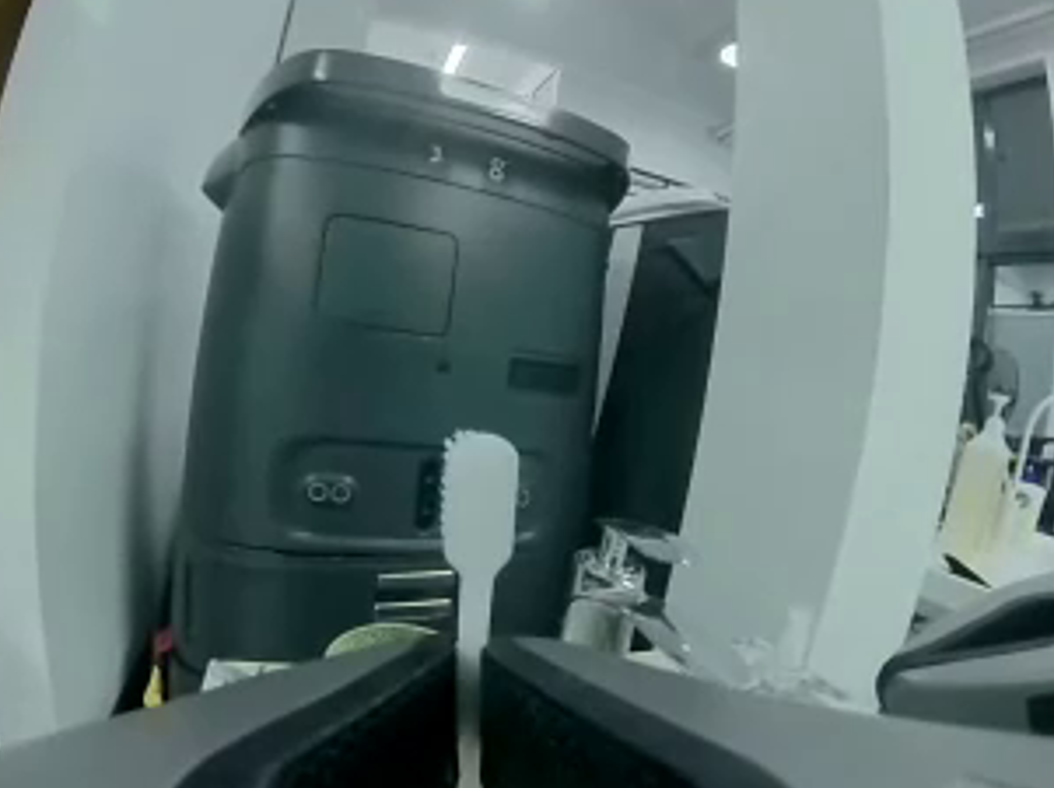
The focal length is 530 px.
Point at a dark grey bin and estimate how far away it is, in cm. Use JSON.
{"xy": [379, 379], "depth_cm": 58.3}
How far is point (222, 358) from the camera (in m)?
0.57
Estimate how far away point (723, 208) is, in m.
0.81
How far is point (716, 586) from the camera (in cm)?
58.4
